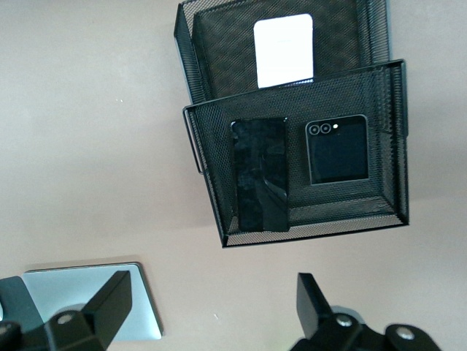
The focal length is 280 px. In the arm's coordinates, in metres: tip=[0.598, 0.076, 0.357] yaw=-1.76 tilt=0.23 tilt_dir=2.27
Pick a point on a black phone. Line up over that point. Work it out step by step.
Black phone: pixel (336, 140)
Spot straight below the gripper: (250, 172)
Gap right in the image ≈ 0.106 m
Gap up in the image ≈ 0.047 m
Image right, in the arm's axes = (cos(yaw), sin(yaw)) = (cos(-1.76), sin(-1.76)) = (-0.188, -0.982)
Image up, in the arm's axes = (-sin(yaw), cos(yaw)) = (0.982, -0.188)
Move = gap right × image right + gap up × image up = 0.106 × (-0.188, -0.982) + 0.047 × (0.982, -0.188) = (0.026, -0.113) m
New position = tip + move = (0.598, 0.076) + (0.026, -0.113) = (0.624, -0.037) m
Distance to move = √(0.026² + (-0.113)²) = 0.116 m
Already lined up (within 0.02 m)? 0.116 ≥ 0.02, so no
